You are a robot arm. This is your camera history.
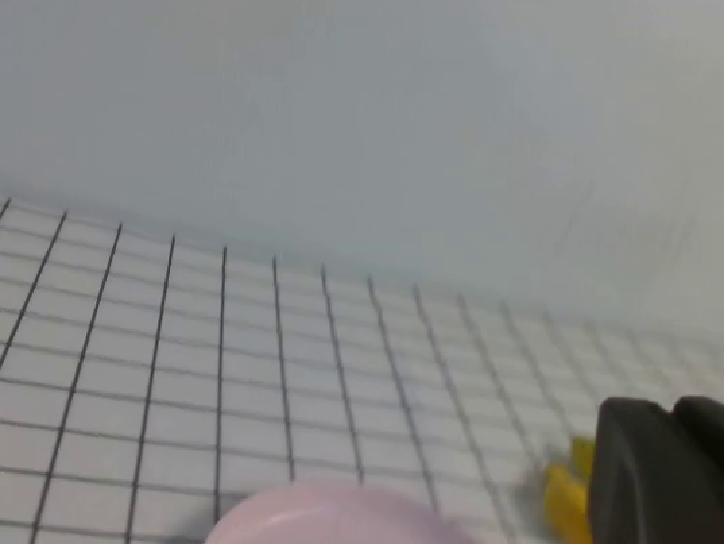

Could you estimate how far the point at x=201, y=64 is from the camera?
64.9 centimeters
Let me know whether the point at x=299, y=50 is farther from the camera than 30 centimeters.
Yes
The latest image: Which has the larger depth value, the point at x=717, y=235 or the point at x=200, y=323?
The point at x=717, y=235
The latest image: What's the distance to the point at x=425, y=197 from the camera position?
75.0 centimeters
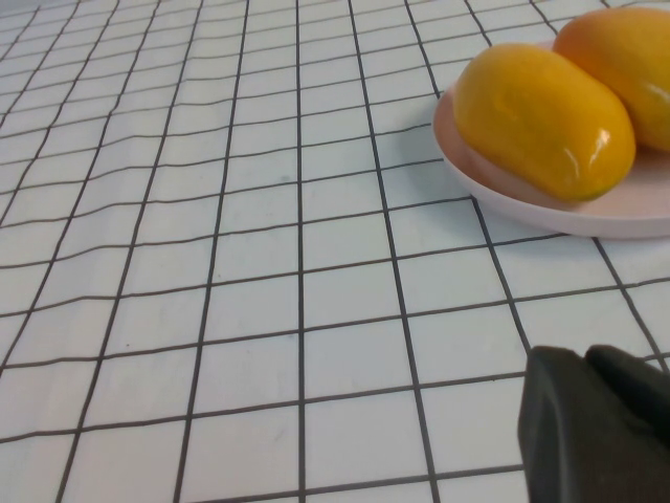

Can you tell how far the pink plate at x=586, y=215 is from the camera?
28.6 centimeters
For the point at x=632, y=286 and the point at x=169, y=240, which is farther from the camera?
The point at x=169, y=240
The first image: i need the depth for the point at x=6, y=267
62.0 centimeters
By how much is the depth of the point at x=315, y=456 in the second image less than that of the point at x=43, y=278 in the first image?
38.1 centimeters
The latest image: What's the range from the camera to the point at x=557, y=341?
26.3 centimeters
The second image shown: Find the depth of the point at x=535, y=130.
29.8 centimeters
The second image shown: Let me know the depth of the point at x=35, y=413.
28.0 centimeters
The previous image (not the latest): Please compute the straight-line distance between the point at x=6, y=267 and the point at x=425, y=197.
35.9 centimeters
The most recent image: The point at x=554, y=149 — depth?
29.2 centimeters
